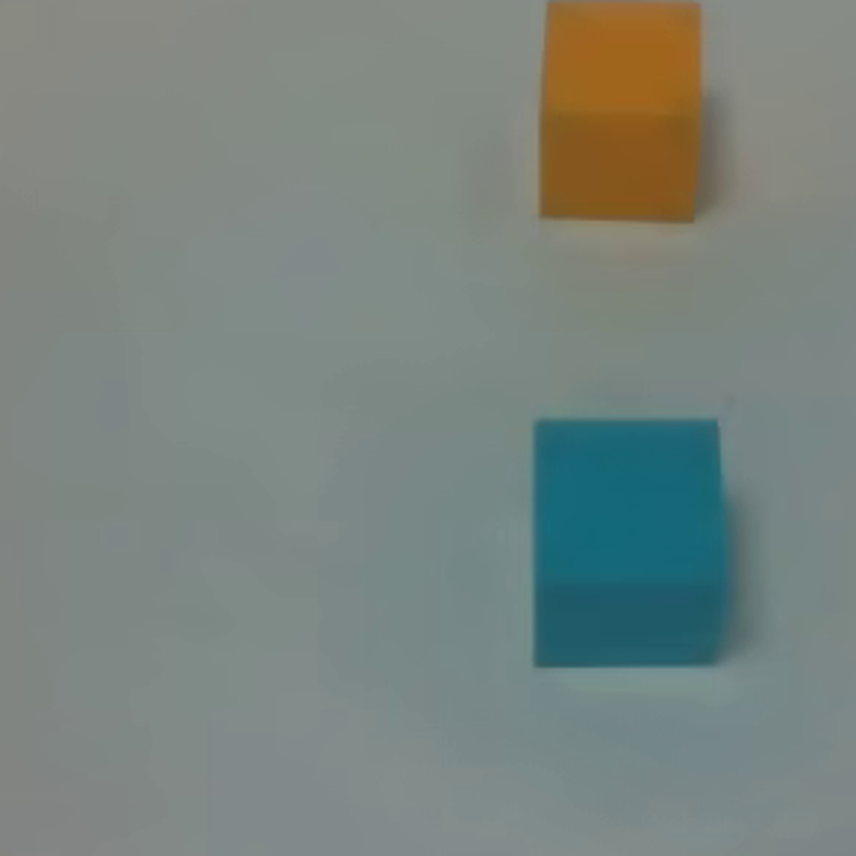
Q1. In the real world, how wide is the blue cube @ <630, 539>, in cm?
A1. 4.0cm.

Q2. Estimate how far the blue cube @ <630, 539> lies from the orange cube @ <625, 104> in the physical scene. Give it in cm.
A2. 12.9cm.

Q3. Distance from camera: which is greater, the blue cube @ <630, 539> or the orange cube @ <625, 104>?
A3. The orange cube.

